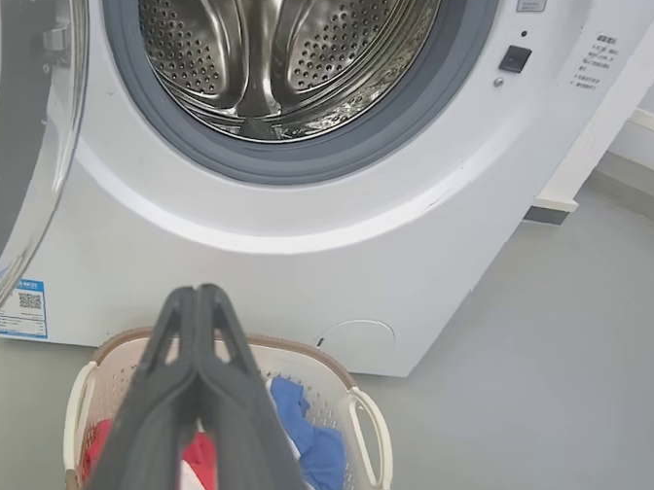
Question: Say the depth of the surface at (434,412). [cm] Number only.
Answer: 75.5

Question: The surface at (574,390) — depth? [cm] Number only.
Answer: 90.5

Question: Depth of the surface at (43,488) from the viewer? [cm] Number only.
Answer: 46.2

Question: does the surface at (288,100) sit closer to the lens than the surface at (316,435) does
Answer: No.

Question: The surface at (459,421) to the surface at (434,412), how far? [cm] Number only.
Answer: 3.9

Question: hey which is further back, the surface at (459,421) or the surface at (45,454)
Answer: surface at (459,421)

